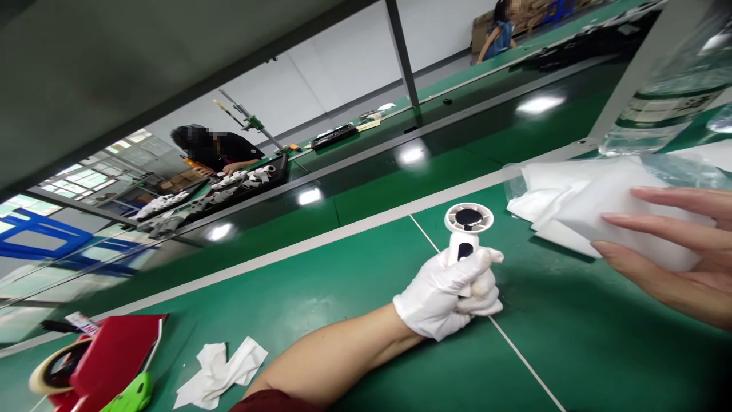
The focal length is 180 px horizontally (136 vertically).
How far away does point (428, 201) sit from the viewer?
0.379 m

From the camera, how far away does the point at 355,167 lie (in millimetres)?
1387

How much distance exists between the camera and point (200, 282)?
47.0cm

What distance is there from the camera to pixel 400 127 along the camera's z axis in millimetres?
944

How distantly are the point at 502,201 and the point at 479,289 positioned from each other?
23.7 cm

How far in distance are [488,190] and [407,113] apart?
842 mm

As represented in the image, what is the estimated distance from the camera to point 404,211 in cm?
38.5

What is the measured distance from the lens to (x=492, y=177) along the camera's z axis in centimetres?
36.0

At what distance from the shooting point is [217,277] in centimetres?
45.8

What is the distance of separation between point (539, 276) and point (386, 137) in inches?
37.59

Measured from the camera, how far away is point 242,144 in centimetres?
139.1

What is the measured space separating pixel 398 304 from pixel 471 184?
32.5 cm

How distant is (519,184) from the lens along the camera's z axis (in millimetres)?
324

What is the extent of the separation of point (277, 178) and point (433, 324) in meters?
0.875

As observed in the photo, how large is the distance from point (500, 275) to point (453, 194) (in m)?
0.202

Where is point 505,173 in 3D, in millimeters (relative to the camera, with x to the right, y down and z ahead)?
(285, -85, 354)

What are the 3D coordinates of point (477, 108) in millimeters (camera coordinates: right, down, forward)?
(403, -445, 615)

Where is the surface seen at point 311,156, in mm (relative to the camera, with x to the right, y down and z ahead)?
(-284, -377, 1033)
